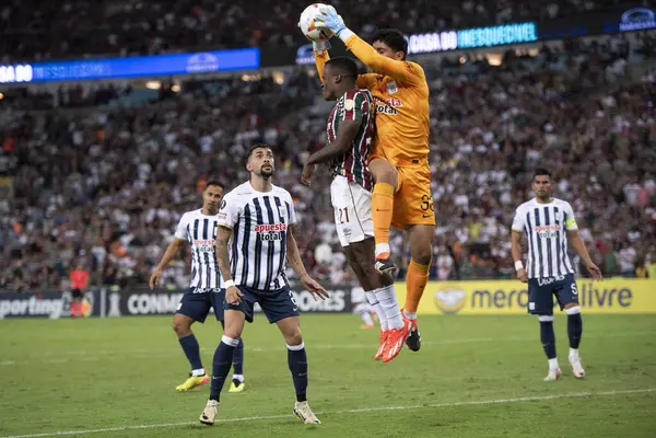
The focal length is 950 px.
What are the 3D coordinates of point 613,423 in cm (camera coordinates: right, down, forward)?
(269, 192, 897)

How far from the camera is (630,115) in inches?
1262

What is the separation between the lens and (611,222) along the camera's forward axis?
94.1 feet

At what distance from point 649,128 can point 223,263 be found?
2449 centimetres

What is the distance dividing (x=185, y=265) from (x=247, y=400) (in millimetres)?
20680

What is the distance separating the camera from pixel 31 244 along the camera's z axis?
117ft

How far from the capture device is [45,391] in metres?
13.0

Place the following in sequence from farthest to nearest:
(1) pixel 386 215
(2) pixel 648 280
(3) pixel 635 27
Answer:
(3) pixel 635 27
(2) pixel 648 280
(1) pixel 386 215

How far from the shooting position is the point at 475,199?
104 feet

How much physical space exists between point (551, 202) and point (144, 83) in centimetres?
3404

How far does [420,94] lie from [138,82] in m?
37.9

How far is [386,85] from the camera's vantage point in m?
9.00

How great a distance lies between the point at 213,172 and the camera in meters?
37.9

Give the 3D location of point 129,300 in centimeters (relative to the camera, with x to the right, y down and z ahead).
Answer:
(-658, 270, 3156)

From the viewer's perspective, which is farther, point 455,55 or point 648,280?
point 455,55

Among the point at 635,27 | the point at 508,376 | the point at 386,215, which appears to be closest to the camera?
the point at 386,215

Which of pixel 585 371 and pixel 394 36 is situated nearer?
pixel 394 36

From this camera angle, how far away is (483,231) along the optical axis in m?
30.1

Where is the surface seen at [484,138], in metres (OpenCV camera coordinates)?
(5.62, -2.88, 34.09)

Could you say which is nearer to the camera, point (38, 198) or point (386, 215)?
point (386, 215)

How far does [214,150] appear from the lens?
39594mm

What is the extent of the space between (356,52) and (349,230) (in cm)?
168

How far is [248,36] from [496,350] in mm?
26554
